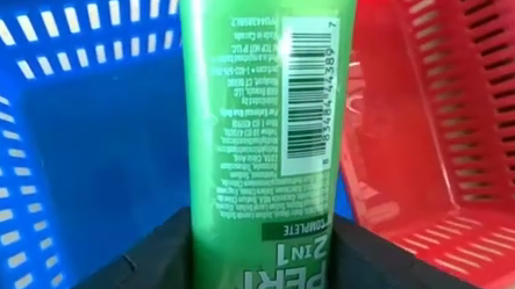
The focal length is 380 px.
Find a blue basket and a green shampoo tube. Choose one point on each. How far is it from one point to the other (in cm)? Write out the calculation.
Blue basket: pixel (21, 145), depth ~ 17.0 cm
Green shampoo tube: pixel (266, 121), depth ~ 7.3 cm
Offset in the image plane ~ 9.9 cm
Depth offset = 17.0 - 7.3 = 9.7 cm
Total distance = sqrt(offset in the image plane**2 + depth offset**2) = sqrt(9.9**2 + 9.7**2) = 13.9 cm
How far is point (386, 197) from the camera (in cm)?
22.9
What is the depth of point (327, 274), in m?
0.089
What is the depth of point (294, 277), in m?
0.081
